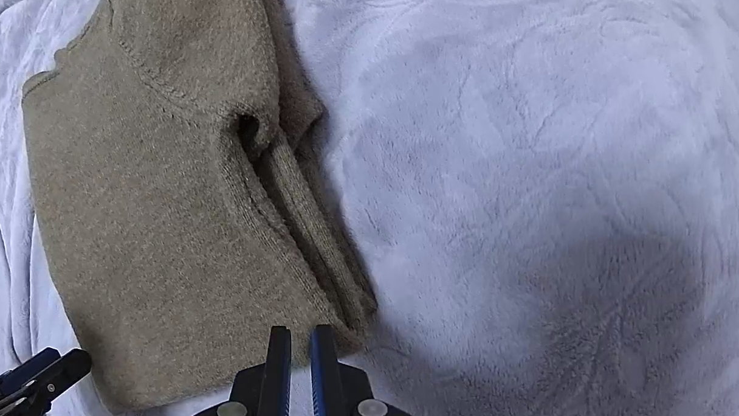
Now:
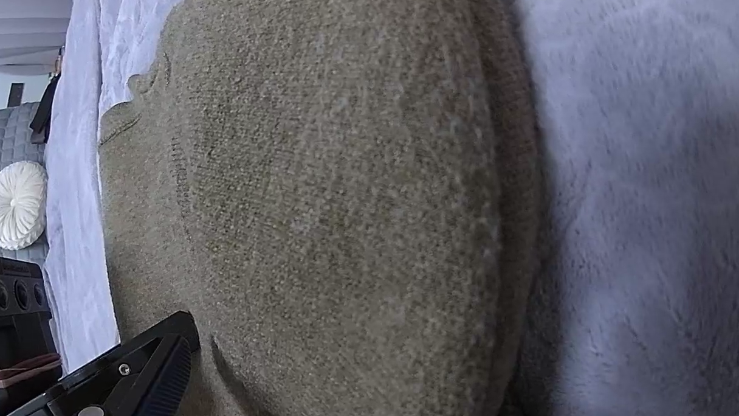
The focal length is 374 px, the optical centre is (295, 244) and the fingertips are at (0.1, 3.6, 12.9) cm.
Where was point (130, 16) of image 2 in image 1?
[49, 26]
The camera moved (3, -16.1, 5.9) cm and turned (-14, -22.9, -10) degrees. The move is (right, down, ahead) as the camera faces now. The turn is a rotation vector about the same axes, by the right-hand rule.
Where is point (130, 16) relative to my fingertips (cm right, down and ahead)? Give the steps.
Match in image 1: (49, 26)
Lens distortion: too large to triangulate
Depth by eye ≈ 22.6 cm
Right of the camera ≈ -12.6 cm
Down from the camera ≈ -17.4 cm
Offset = (right, down, depth) - fingertips = (-12.6, -17.4, 22.6) - (0.1, 3.6, 12.9) = (-12.7, -21.0, 9.7) cm
Between the fingers? no
